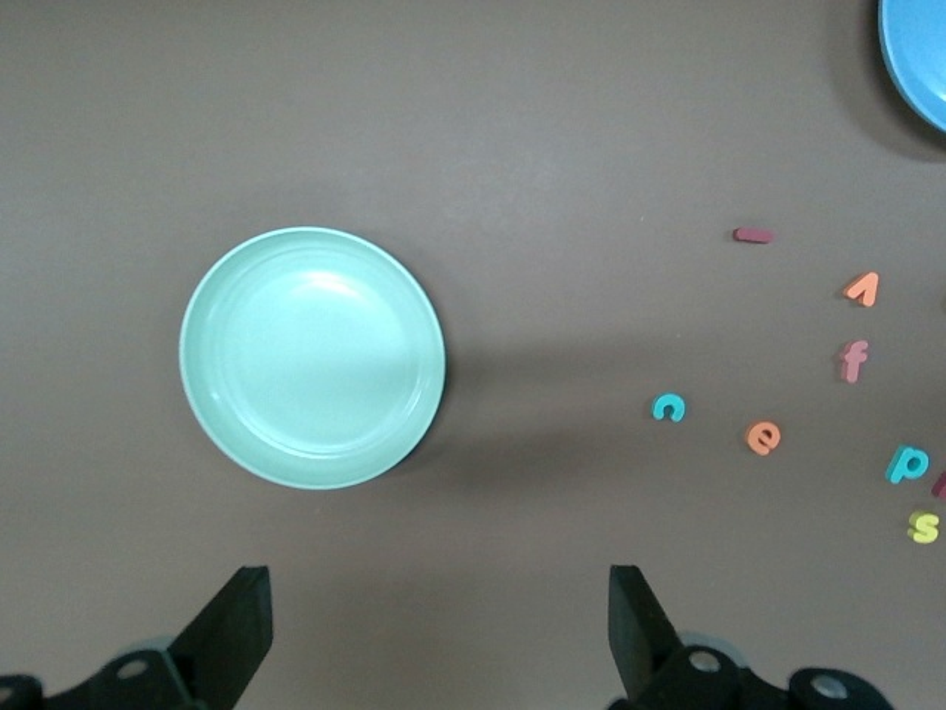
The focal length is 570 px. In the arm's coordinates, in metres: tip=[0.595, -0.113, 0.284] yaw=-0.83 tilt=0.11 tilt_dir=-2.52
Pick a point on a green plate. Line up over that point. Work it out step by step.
Green plate: at (312, 357)
Going straight down, the gripper lands at: (469, 369)
Error right in the image ≈ -0.121 m
Error up in the image ≈ 0.013 m
Image right, in the arm's axes = (cos(yaw), sin(yaw)) = (cos(-0.83), sin(-0.83)) = (0.675, -0.738)
Image up, in the arm's axes = (-sin(yaw), cos(yaw)) = (0.738, 0.675)
Move = error right × image right + error up × image up = -0.121 × (0.675, -0.738) + 0.013 × (0.738, 0.675) = (-0.072, 0.098) m
Target = tip + move = (0.595, -0.113) + (-0.072, 0.098) = (0.523, -0.015) m
Length of the move = √((-0.072)² + 0.098²) = 0.122 m
Lined up before the move (within 0.02 m)? 0.122 ≥ 0.02, so no
